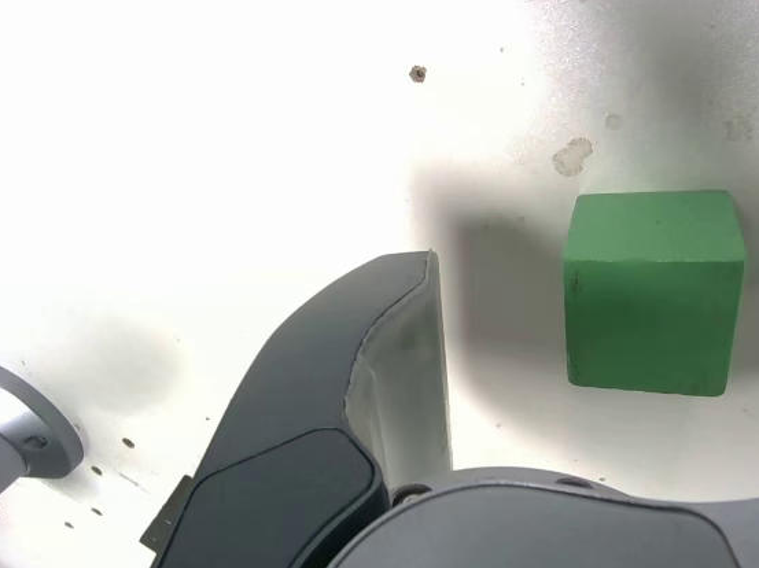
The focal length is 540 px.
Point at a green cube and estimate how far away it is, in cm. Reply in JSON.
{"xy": [655, 290], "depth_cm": 12.5}
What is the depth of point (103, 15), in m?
0.173
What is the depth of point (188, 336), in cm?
25.6
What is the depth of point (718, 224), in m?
0.129
